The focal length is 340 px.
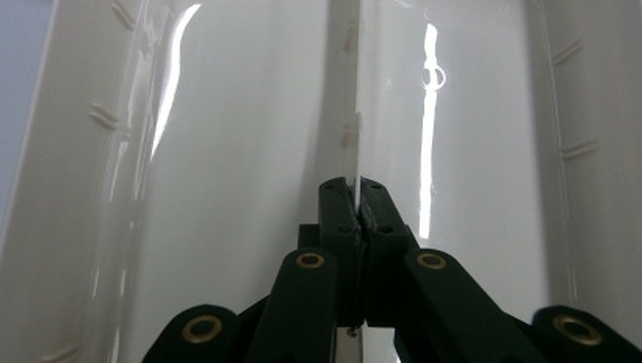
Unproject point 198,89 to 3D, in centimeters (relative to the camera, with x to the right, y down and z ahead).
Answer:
(-6.9, -5.1, 18.9)

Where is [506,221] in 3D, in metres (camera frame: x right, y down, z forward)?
(0.109, 0.023, 0.198)

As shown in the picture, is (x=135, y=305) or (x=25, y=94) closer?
(x=135, y=305)

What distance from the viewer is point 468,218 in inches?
7.71

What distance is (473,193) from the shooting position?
0.20 m

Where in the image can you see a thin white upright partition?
(354, 89)

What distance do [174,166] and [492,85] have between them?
19.4 centimetres

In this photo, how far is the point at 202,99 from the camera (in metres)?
0.19

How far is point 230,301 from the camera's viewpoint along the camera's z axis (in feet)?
0.57

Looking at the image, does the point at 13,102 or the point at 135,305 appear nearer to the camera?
the point at 135,305

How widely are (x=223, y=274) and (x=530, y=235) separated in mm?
176

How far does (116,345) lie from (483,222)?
0.669ft

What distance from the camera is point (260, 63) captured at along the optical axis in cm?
19.5

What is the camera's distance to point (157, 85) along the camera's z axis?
186 mm

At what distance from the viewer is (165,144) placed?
0.600ft

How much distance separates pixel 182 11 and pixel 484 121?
18.9cm

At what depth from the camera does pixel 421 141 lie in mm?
199
